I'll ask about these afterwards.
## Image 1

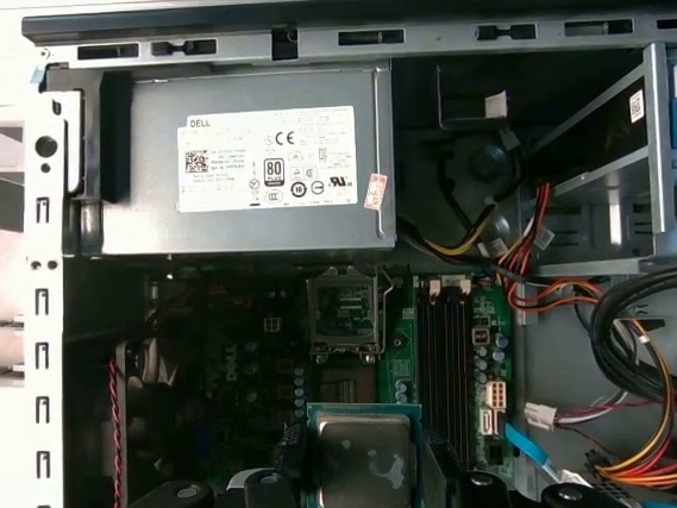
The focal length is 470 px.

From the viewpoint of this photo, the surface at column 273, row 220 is 202 mm away.
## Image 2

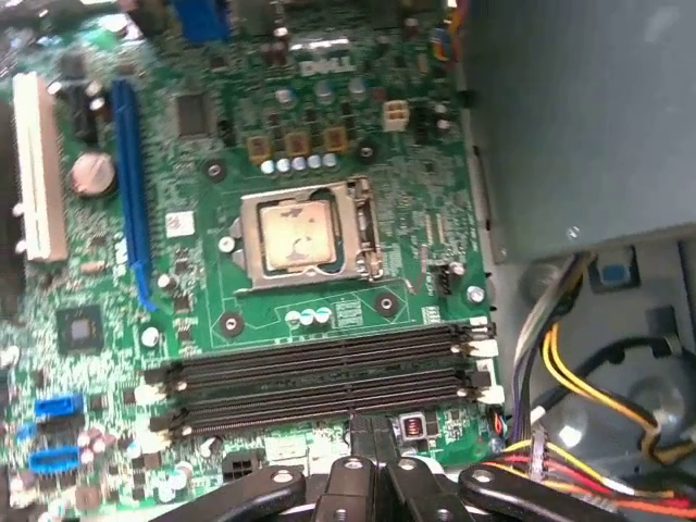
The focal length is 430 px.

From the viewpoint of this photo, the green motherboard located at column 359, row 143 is 214 mm away.
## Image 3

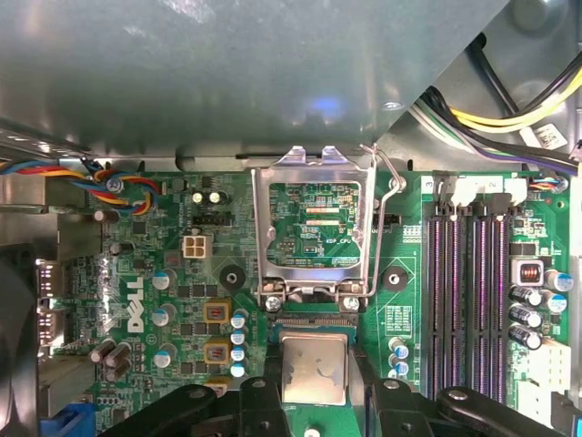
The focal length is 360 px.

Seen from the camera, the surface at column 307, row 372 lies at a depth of 158 mm.
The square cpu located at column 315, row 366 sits 158 mm from the camera.
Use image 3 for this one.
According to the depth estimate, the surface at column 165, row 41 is 62 mm from the camera.
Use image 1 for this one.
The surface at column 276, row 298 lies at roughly 337 mm from the camera.
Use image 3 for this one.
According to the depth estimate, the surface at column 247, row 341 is 166 mm from the camera.
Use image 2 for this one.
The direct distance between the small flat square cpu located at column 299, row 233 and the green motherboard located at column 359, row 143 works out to 55 mm.
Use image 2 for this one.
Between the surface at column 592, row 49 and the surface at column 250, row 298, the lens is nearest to the surface at column 592, row 49.
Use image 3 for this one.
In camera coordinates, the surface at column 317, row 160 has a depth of 138 mm.
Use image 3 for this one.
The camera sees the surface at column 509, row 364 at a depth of 164 mm.
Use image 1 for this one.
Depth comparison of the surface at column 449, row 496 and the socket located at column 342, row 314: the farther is the socket located at column 342, row 314.
